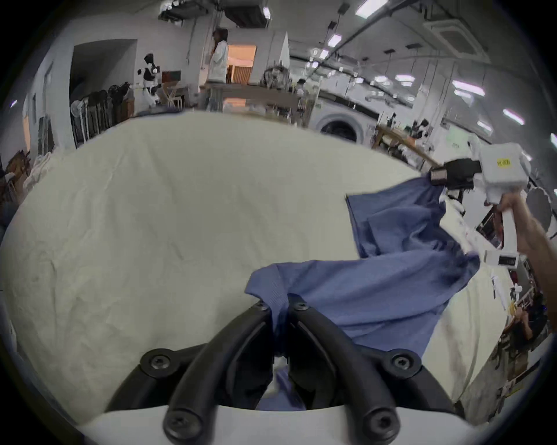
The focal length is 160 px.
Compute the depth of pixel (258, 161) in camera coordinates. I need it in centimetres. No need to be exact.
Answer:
39 centimetres
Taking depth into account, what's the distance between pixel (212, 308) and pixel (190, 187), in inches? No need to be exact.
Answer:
8 inches
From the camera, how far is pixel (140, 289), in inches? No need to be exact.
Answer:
5 inches
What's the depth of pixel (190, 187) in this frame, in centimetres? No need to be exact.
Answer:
26 centimetres
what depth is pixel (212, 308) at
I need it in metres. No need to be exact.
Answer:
0.14 metres
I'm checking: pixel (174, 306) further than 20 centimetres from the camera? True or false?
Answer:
False
